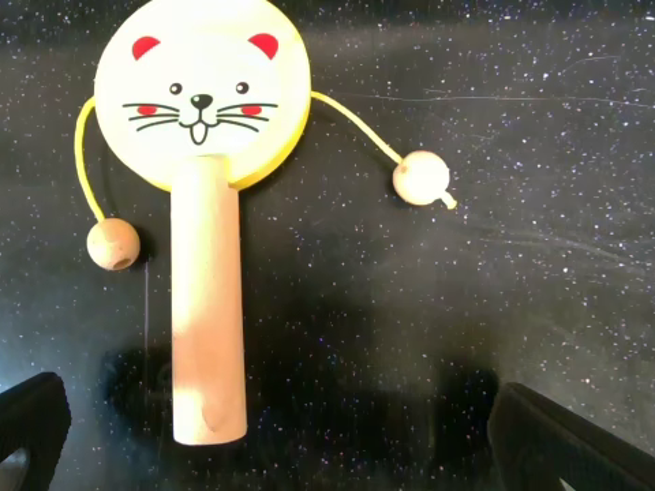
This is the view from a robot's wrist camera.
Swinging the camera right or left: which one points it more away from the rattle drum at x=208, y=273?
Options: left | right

right

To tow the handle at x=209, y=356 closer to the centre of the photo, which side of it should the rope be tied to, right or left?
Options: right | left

right

